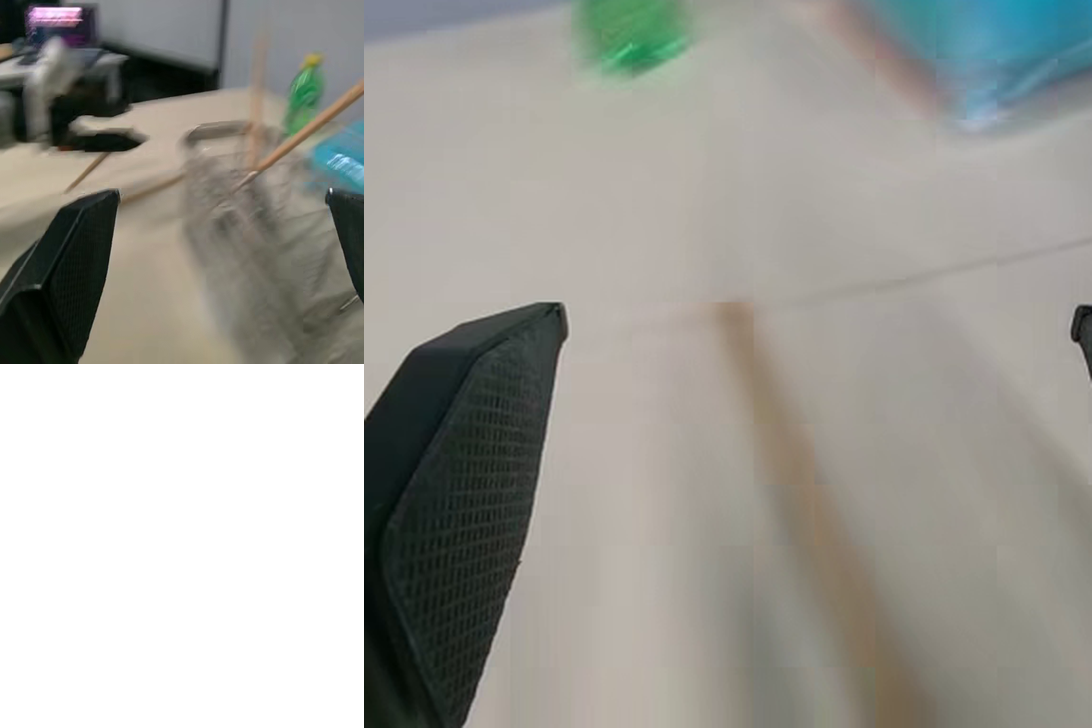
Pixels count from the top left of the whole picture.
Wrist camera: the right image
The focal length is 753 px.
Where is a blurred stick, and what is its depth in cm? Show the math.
Position in the image: (794, 483)
Opposite edges: (789, 530), (838, 509)
Size in the image = sqrt((838 - 789)^2 + (530 - 509)^2) = 53 px
Actual size ≈ 1.4 cm
Depth = focal length * actual size / size in the image = 753 * 1.4 / 53 = 19.9 cm
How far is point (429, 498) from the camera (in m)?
0.062
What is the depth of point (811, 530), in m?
0.196
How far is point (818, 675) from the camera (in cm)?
16.6
